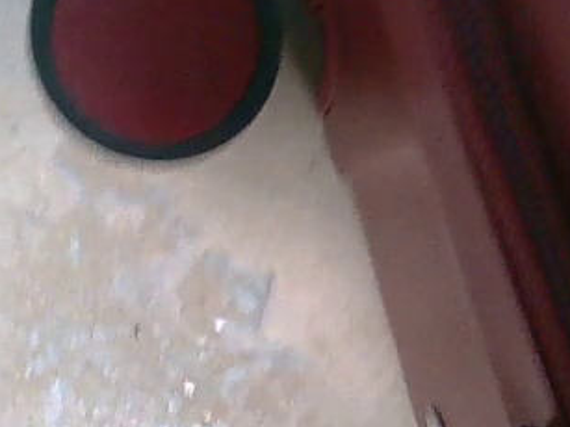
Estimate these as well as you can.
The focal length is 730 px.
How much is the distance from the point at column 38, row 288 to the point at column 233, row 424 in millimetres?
66
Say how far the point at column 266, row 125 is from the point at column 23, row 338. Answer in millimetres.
90
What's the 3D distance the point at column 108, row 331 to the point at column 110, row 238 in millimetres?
26
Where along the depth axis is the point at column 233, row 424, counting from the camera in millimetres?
202
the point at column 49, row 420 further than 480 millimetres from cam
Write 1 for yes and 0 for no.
0
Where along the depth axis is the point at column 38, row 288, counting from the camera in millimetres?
197
